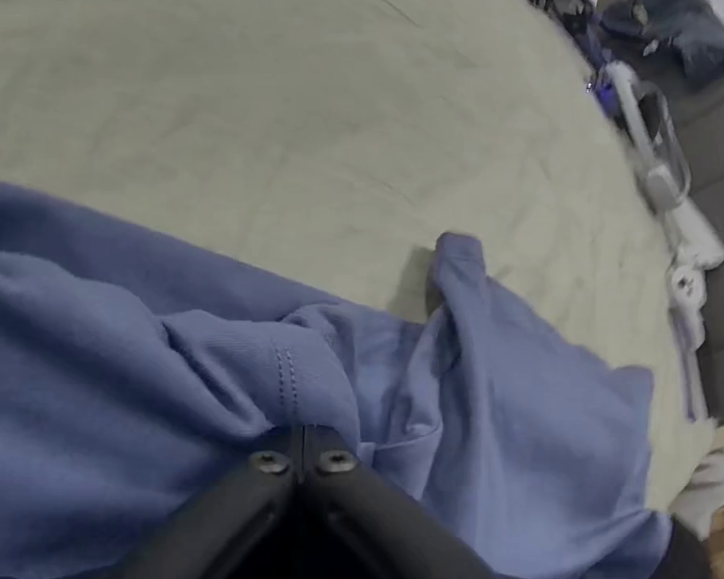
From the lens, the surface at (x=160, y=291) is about eleven centimetres away.
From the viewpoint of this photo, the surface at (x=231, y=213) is fourteen centimetres away.
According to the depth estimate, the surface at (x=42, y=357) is eight centimetres from the camera.
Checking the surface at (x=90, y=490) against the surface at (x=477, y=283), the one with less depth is the surface at (x=90, y=490).
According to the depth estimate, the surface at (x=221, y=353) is ten centimetres from the camera.
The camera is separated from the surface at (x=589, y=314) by thirty-two centimetres.
